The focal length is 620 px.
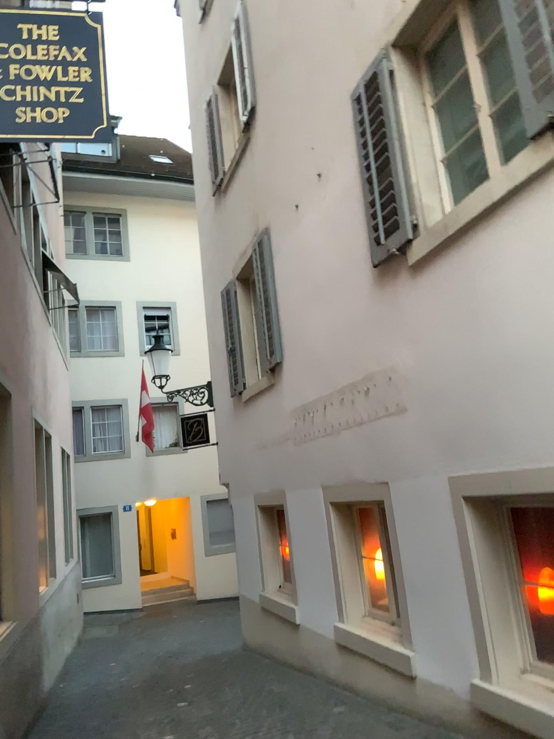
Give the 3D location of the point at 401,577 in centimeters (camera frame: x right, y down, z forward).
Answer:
(90, 154, 441)

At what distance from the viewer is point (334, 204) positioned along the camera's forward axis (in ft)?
16.4

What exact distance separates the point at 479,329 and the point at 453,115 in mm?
1505

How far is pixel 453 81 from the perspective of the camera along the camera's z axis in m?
3.95

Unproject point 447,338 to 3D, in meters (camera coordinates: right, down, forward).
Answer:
(1.03, -0.14, 3.70)

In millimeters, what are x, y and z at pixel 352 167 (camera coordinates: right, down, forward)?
(581, -1477, 4691)

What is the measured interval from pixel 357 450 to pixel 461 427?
1373 millimetres

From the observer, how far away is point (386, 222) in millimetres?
4227

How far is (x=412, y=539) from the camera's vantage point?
420 centimetres

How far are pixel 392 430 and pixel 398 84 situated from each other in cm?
238

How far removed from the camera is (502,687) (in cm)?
341

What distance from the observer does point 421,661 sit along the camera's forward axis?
4.13 m

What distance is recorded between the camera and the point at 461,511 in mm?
3617

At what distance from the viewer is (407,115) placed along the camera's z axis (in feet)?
13.5

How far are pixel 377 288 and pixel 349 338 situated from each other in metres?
0.54

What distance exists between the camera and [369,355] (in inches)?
181

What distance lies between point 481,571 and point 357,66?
360 centimetres
